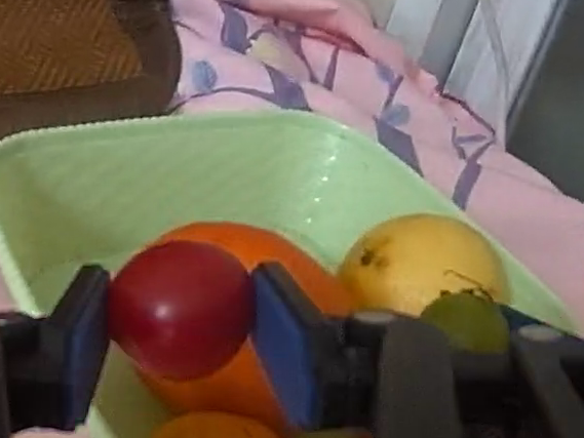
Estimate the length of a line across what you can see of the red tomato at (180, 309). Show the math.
Physical size ≈ 2.5 cm
Opposite edges: (171, 379), (190, 241)
Apparent size = √((190 - 171)² + (379 - 241)²) = 139 px
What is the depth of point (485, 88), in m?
0.561
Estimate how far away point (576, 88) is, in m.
0.518
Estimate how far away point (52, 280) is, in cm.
27.9
